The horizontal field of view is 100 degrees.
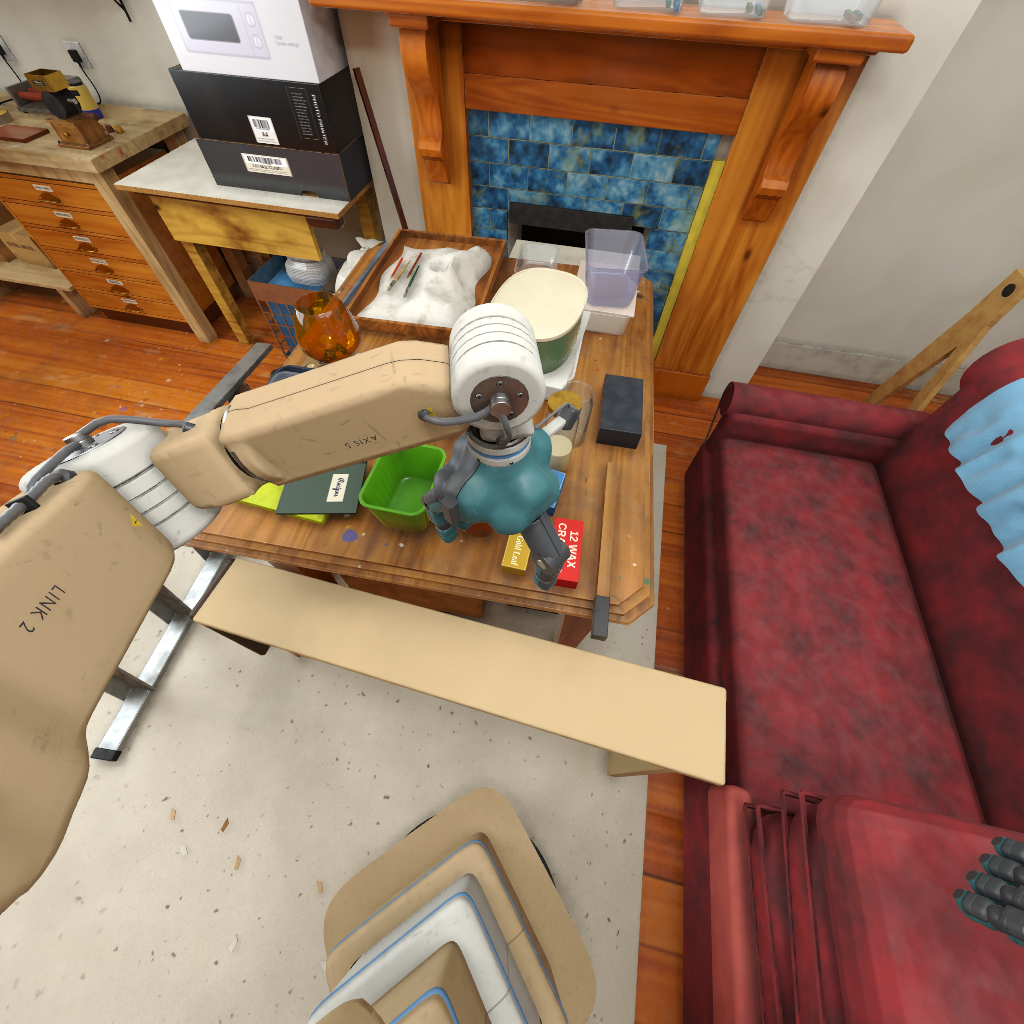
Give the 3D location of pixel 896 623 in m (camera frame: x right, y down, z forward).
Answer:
(1.088, 0.315, 1.204)

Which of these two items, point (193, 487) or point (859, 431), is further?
point (859, 431)

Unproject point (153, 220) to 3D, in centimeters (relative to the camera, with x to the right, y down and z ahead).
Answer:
(-175.9, -143.0, 208.8)

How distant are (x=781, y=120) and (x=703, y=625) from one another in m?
1.613

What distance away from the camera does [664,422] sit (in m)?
2.173

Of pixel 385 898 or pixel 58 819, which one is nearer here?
pixel 58 819

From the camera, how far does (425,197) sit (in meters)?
1.749

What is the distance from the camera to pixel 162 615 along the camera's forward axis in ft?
4.908

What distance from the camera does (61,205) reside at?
77.30 inches

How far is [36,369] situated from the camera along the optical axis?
2287 millimetres

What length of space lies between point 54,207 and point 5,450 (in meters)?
1.151

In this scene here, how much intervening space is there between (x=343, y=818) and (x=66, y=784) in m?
1.354

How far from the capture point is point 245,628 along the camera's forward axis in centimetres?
99.1

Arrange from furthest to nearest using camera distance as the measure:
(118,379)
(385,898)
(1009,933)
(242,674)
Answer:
(118,379) > (242,674) > (385,898) > (1009,933)

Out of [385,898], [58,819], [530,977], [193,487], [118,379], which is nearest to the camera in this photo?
[58,819]

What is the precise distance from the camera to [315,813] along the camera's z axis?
1.259 meters

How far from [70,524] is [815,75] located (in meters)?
1.871

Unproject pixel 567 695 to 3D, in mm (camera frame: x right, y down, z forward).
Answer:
(114, 376, 872)

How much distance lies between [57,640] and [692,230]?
2.066 m

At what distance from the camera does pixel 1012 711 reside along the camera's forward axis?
962 millimetres

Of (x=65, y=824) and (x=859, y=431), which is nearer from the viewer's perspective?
(x=65, y=824)

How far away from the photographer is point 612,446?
1057 millimetres

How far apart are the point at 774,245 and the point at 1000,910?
1.919 metres
